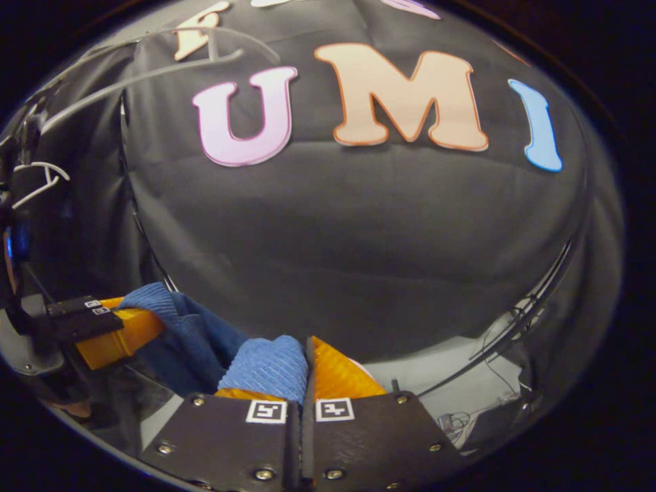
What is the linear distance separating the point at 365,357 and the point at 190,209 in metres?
0.892

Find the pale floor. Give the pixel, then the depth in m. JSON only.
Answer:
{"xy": [441, 376], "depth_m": 0.766}

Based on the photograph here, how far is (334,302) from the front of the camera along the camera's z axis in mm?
633

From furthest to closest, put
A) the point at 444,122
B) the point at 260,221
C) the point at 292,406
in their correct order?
the point at 260,221
the point at 444,122
the point at 292,406

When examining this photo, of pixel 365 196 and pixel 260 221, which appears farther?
pixel 260 221

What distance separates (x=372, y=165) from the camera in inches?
17.36

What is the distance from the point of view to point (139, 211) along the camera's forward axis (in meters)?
0.524

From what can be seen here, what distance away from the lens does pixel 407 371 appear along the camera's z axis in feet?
2.747

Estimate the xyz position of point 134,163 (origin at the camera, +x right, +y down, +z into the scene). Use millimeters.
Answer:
(-633, -330, 465)

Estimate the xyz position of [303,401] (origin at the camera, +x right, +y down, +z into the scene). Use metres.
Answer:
(-0.008, 0.077, 0.073)

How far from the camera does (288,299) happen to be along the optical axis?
65.7 cm

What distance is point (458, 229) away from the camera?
1.539ft

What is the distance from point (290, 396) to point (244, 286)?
645mm

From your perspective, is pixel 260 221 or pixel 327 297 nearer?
pixel 260 221

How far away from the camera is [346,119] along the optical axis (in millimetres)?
392

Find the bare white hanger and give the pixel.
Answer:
(147, 68)

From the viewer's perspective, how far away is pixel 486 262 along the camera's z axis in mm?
489

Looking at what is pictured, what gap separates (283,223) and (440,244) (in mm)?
400

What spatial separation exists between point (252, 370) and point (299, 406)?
34 millimetres
